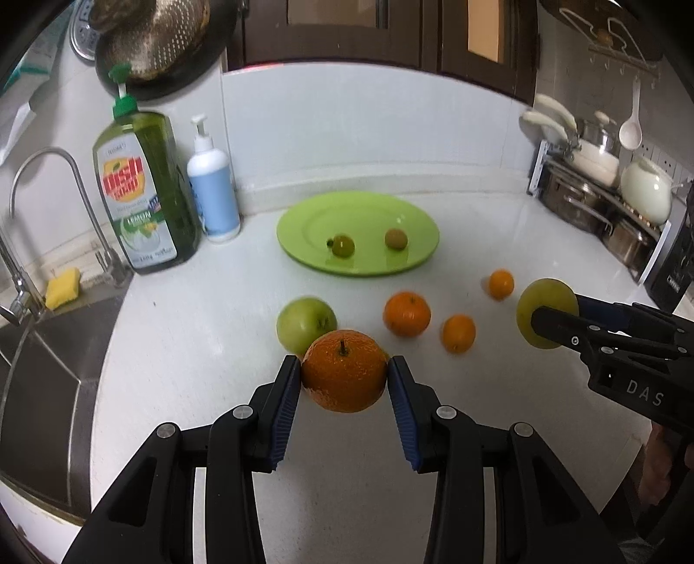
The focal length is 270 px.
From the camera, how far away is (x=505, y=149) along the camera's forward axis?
48.3 cm

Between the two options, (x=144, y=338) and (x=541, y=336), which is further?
(x=144, y=338)

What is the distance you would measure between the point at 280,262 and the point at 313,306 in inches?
5.39

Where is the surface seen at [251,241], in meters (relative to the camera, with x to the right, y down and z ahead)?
(-0.131, -0.075, 0.360)

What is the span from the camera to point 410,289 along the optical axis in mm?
286

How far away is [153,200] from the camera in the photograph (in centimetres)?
24.7

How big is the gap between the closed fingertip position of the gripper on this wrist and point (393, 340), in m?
0.116

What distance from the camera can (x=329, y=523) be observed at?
12.4 centimetres

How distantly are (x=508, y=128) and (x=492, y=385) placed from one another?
58.6 centimetres

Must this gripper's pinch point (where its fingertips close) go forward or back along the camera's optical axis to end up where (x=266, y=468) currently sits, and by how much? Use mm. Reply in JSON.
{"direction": "back", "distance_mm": 66}

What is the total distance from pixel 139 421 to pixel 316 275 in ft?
0.798

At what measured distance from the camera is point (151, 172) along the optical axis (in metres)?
0.226

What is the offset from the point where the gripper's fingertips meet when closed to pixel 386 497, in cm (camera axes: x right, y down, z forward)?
(2.9, 10.0, 0.8)

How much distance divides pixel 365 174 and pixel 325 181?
2.86 inches

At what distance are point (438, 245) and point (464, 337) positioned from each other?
0.595 ft

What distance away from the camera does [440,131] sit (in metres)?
0.424

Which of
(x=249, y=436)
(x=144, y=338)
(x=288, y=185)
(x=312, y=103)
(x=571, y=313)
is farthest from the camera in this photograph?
(x=288, y=185)

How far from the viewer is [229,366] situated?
0.213 meters

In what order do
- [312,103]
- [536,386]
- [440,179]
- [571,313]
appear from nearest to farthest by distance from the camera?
[571,313] < [536,386] < [312,103] < [440,179]

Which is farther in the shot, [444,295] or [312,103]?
[312,103]

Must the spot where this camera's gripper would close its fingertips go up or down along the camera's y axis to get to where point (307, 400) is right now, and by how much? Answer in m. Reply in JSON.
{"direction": "down", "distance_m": 0.047}

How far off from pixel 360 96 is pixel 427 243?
0.270m

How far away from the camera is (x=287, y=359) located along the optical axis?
4.39 inches

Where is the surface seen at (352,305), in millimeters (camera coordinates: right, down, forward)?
(9, 11, 269)

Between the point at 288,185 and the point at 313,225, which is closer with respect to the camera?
the point at 313,225

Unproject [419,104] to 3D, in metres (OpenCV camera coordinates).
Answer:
(0.136, -0.342, 0.377)

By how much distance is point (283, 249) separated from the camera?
12.21 inches
